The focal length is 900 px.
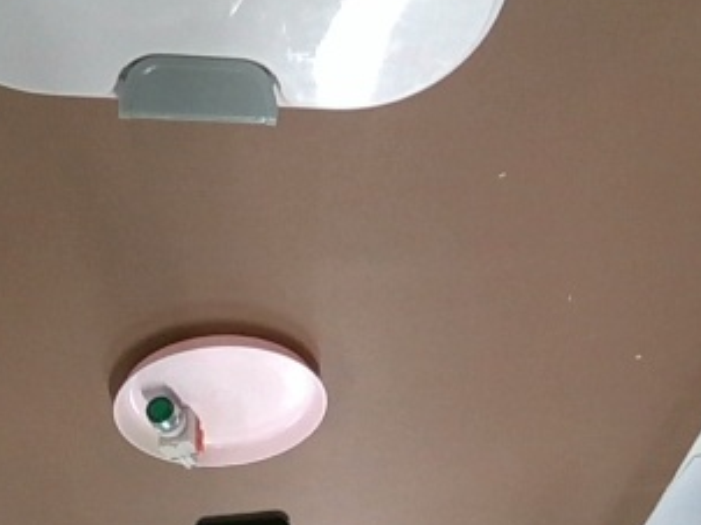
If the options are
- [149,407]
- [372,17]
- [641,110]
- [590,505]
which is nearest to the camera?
[372,17]

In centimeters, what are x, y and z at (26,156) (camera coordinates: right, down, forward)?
(-20.4, -6.6, 57.0)

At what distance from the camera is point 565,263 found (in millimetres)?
716

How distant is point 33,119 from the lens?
550mm

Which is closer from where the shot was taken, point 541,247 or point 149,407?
point 541,247

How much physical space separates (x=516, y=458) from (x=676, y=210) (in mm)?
363

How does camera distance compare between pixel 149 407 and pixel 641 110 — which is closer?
pixel 641 110

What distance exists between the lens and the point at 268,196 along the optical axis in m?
0.623

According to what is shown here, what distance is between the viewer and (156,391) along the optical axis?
0.753m

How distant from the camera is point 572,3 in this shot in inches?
21.28

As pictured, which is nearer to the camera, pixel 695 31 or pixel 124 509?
pixel 695 31

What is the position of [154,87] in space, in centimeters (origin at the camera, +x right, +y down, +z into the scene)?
(-7.8, -6.9, 36.2)

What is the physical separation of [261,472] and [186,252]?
329mm

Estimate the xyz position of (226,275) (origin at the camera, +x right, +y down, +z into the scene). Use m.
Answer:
(-0.093, 0.010, 0.675)

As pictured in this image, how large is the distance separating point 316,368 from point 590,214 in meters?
0.264

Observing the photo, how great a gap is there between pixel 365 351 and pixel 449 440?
18.4 cm

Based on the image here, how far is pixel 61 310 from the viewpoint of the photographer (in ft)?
2.231

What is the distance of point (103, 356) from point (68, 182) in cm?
19.0

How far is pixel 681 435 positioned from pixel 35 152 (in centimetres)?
71.6

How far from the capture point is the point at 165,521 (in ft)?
3.097

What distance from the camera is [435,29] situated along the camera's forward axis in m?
0.362

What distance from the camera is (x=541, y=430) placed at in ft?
2.965

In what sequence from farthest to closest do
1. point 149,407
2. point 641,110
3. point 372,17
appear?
point 149,407, point 641,110, point 372,17
